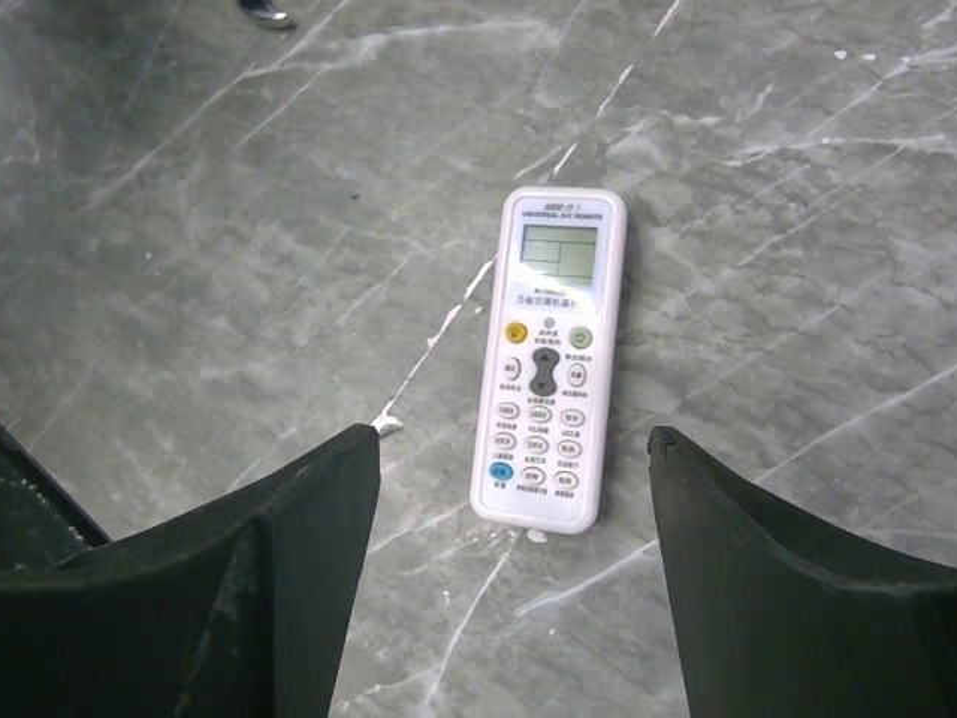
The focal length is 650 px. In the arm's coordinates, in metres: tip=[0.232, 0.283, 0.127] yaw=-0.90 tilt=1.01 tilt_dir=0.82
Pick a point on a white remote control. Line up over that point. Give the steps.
White remote control: pixel (561, 250)
Going straight down, the gripper lands at: (581, 438)
Gap right in the picture ~ -0.007 m
Gap up in the picture ~ 0.072 m
Picture right, in the arm's axes = (cos(yaw), sin(yaw)) = (cos(-0.90), sin(-0.90)) = (0.622, -0.783)
Picture up, in the arm's axes = (-sin(yaw), cos(yaw)) = (0.783, 0.622)
Move = gap right * picture right + gap up * picture up = -0.007 * (0.622, -0.783) + 0.072 * (0.783, 0.622) = (0.052, 0.050) m
New position = tip + move = (0.232, 0.283) + (0.052, 0.050) = (0.284, 0.333) m
Distance to move = sqrt(0.052**2 + 0.050**2) = 0.072 m
Already lined up (within 0.02 m)? 0.072 >= 0.02, so no
